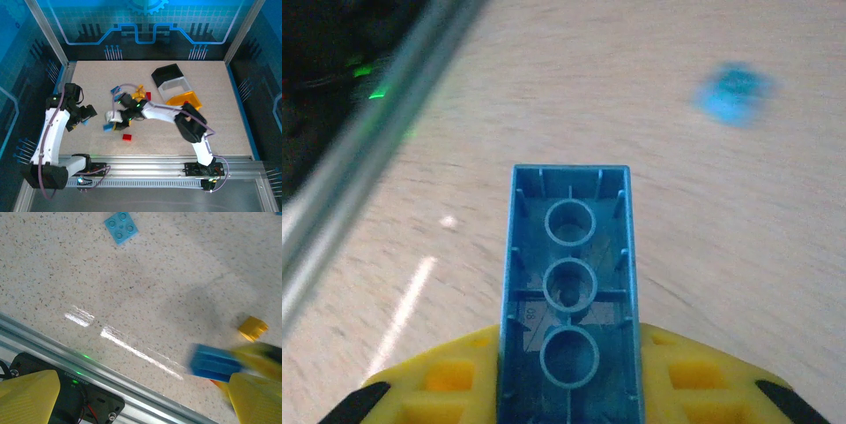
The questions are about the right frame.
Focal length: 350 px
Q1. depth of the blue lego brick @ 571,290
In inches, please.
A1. roughly 3.4 in

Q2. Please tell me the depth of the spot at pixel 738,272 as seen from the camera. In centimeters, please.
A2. roughly 19.4 cm

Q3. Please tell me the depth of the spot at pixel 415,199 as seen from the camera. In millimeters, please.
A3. roughly 205 mm

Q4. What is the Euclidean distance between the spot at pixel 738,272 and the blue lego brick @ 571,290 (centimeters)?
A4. roughly 14.4 cm

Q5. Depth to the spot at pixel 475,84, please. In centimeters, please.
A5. roughly 24.0 cm

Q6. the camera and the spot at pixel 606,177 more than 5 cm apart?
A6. yes

